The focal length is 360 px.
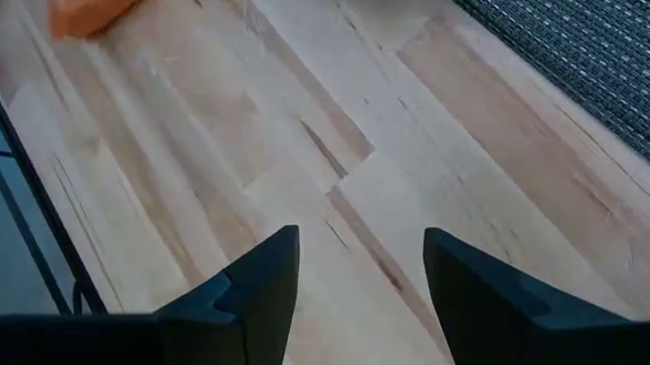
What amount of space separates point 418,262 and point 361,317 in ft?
0.165

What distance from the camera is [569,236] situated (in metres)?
0.173

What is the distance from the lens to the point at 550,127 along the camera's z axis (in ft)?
0.574

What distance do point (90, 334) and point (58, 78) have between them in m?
0.396

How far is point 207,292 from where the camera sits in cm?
6.5

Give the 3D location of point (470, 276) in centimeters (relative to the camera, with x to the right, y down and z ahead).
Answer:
(3.1, 2.0, 7.6)

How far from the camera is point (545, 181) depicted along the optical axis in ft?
0.579

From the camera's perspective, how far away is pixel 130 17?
0.971 ft

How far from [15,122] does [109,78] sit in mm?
150

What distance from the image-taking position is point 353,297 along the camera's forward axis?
0.723ft

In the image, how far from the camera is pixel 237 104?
253 mm

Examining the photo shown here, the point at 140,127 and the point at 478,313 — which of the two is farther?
the point at 140,127

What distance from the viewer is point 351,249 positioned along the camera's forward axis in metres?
0.220

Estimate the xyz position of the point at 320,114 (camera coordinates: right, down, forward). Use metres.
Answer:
(-0.003, -0.043, 0.227)

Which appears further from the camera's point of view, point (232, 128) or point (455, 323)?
point (232, 128)

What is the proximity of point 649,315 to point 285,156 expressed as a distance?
0.206m

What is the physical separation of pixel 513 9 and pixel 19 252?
0.482 meters

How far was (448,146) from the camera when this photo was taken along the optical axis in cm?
19.5

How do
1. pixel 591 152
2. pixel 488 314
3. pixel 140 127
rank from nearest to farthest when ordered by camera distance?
pixel 488 314 → pixel 591 152 → pixel 140 127

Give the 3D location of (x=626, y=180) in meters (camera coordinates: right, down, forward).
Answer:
(0.139, -0.001, 0.163)

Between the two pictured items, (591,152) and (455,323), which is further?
(591,152)

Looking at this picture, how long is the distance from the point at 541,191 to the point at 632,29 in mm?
82

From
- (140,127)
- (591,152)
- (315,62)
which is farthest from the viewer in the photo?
(140,127)
